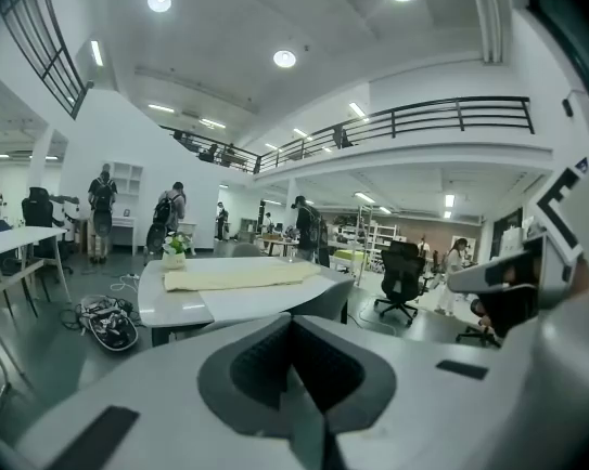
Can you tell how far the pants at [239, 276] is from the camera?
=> The camera is 79.8 centimeters from the pants at [239, 276].
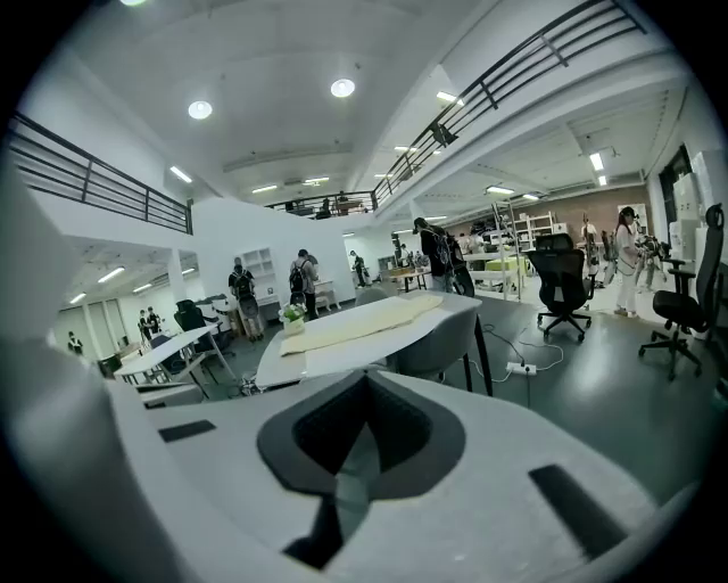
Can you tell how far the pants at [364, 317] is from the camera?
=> The camera is 104.2 centimeters from the pants at [364, 317].
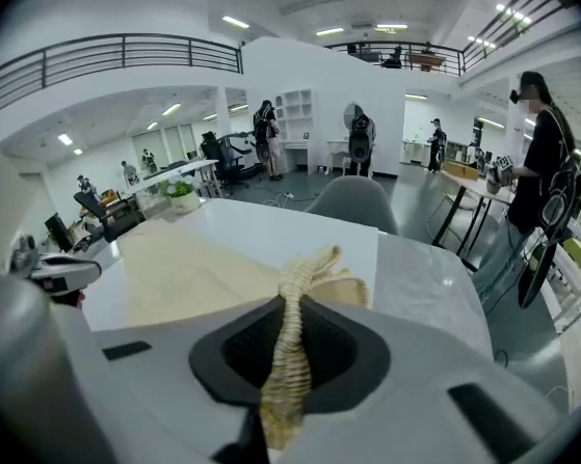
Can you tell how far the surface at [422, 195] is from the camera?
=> The camera is 231.1 centimeters from the surface at [422, 195].
